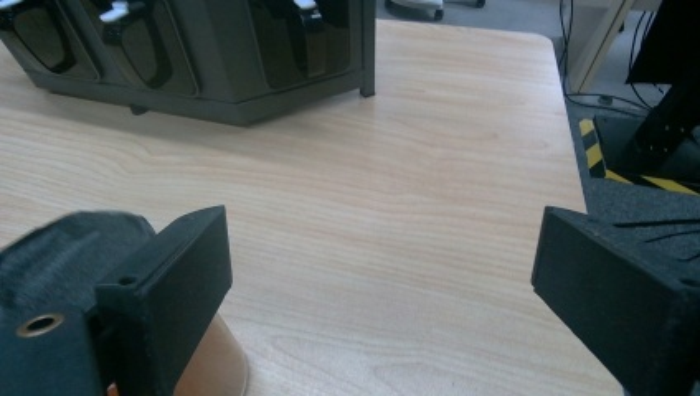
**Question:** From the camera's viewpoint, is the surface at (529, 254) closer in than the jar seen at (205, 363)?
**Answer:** no

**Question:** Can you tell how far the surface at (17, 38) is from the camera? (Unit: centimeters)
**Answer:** 35.8 cm

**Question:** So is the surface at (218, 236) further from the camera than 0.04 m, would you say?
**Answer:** yes

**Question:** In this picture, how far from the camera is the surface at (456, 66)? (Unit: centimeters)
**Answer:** 44.5 cm

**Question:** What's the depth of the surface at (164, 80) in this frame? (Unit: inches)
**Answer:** 13.6 in

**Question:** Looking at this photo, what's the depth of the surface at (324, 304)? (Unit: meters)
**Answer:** 0.233 m

